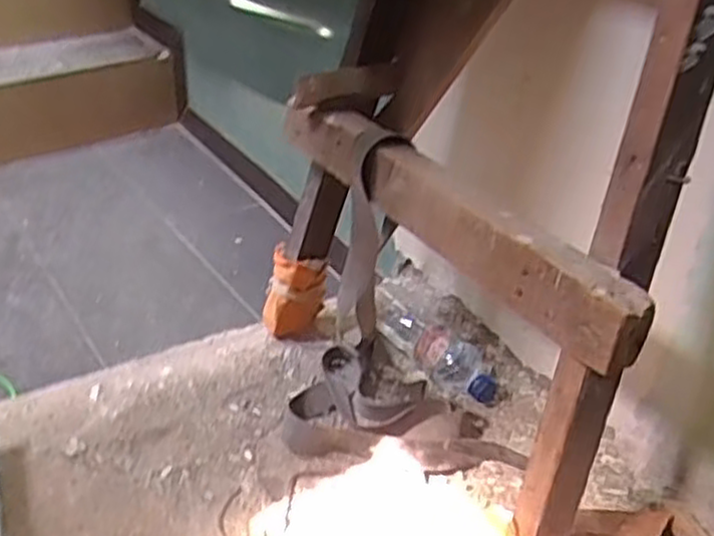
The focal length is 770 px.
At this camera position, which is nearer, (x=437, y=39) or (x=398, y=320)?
(x=437, y=39)

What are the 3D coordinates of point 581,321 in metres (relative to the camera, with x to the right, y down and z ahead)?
(0.159, 0.038, 0.554)

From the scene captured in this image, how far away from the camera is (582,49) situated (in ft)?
2.769

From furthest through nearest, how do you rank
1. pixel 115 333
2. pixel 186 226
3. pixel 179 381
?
pixel 186 226
pixel 115 333
pixel 179 381

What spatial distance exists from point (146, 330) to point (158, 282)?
5.51 inches

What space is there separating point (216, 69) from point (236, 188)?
0.267m

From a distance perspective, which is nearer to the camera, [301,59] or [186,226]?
[301,59]

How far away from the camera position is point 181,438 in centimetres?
89.6

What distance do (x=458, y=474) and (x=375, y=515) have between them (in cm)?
10.9

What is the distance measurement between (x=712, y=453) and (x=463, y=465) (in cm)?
25.2

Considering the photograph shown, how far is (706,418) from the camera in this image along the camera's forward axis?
79.0cm

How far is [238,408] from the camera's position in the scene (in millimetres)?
945

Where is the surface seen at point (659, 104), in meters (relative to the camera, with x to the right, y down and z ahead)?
(0.206, -0.111, 0.535)

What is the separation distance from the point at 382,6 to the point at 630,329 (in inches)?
18.30

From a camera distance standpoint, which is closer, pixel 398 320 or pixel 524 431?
pixel 524 431

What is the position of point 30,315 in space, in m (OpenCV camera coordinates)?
(-0.574, 0.084, 1.321)

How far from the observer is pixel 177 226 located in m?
1.611

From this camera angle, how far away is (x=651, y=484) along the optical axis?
0.869 meters

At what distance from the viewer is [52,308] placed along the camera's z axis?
1339 millimetres

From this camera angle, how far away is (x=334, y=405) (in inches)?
36.79

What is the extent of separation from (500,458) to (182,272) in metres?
0.786

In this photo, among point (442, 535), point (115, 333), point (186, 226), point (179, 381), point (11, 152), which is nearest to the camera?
point (442, 535)

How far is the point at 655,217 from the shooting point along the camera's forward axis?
56.6cm
